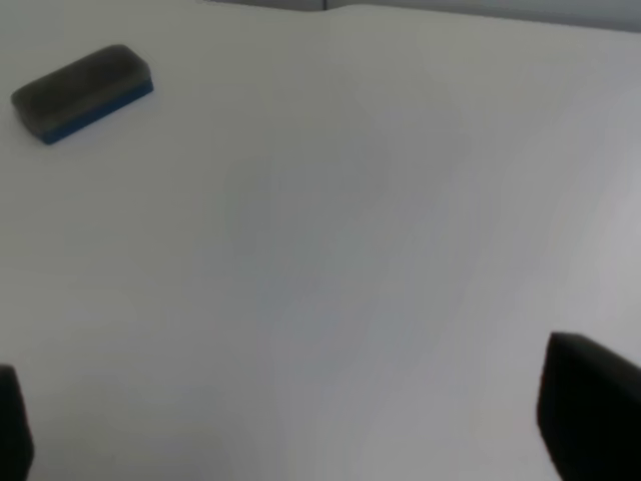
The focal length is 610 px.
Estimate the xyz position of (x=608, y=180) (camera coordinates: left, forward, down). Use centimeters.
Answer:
(-19.3, 42.5, -5.0)

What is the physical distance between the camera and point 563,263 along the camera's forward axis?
15.33 inches

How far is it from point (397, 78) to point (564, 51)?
0.459 feet

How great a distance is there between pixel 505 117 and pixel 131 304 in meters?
0.30

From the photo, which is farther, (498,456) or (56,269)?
(56,269)

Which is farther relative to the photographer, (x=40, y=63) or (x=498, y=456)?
(x=40, y=63)

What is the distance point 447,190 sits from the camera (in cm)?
42.7

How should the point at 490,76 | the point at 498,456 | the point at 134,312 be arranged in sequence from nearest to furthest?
the point at 498,456 < the point at 134,312 < the point at 490,76

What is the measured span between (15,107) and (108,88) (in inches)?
2.75

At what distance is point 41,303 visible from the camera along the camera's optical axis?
394mm

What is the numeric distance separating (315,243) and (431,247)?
76 millimetres

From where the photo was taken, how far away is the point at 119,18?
0.56m

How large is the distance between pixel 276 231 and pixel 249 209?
28mm

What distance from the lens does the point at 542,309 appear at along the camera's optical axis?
37.2cm

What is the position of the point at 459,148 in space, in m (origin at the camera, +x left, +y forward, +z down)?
(-0.097, 0.450, -0.076)

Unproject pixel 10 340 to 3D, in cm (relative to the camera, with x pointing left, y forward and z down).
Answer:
(19.4, 38.0, 5.3)

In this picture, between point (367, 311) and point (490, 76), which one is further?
point (490, 76)

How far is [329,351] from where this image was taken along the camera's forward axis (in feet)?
1.19

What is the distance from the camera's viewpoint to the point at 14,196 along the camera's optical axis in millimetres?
447

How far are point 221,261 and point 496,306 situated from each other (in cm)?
17.7

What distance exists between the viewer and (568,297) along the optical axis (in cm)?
37.6

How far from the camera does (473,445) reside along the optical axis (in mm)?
329

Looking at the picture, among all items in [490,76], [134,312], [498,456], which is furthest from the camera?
[490,76]
